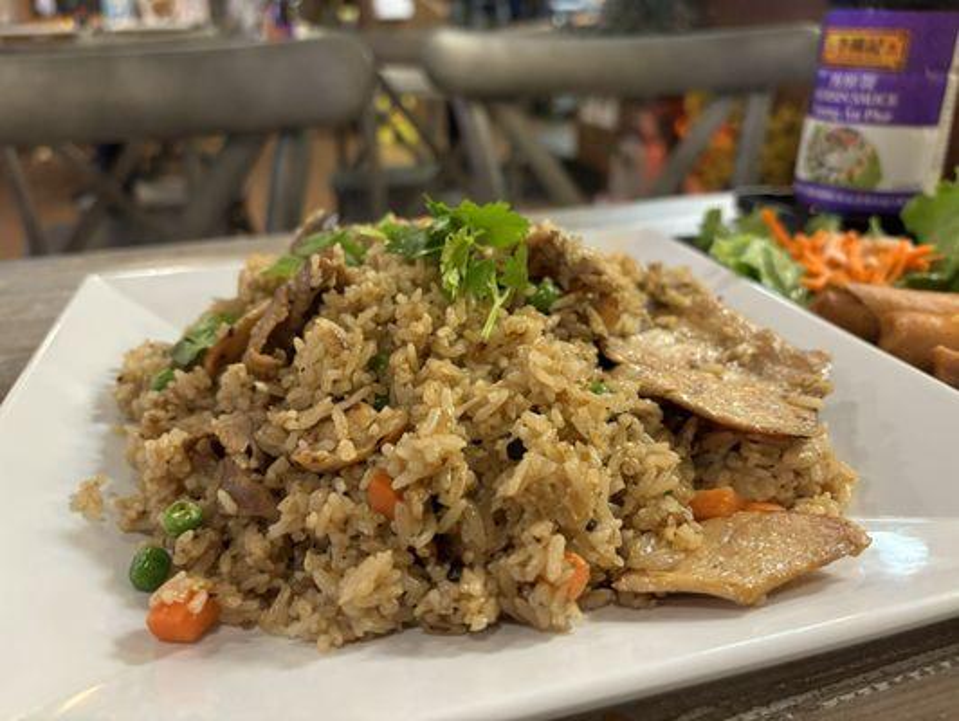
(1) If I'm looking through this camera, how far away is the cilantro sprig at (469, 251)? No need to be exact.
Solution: 32 cm
